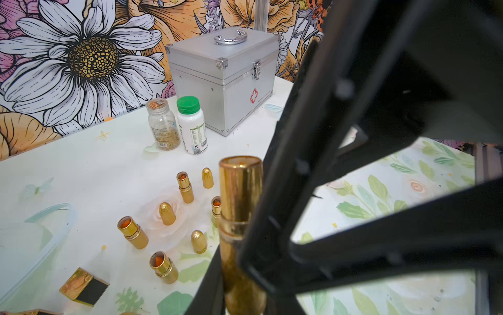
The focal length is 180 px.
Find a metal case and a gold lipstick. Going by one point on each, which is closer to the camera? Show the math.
Metal case: pixel (226, 71), depth ≈ 33.6 cm
Gold lipstick: pixel (245, 295), depth ≈ 6.2 cm
Depths: 6.2 < 33.6
Closer: gold lipstick
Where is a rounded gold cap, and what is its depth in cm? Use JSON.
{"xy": [198, 239], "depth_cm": 23.4}
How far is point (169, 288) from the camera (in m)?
0.225
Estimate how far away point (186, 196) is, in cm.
29.5
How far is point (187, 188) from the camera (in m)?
0.284
